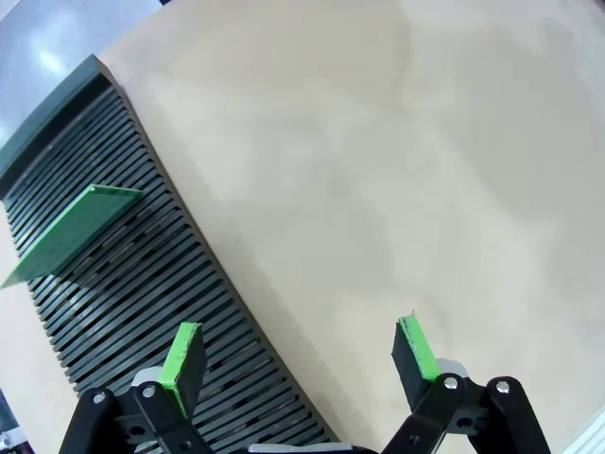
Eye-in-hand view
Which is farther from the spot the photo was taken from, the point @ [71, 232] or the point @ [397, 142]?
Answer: point @ [397, 142]
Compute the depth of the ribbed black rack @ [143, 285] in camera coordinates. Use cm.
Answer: 23.6
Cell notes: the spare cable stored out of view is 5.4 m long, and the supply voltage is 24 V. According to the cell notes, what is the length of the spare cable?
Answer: The spare cable is 5.4 m long.
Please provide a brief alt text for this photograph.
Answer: A robotic gripper is positioned above a pale surface, beside a dark slotted rack holding a thin green panel.
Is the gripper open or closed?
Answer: It is open.
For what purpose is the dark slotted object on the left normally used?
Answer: Holding flat items upright
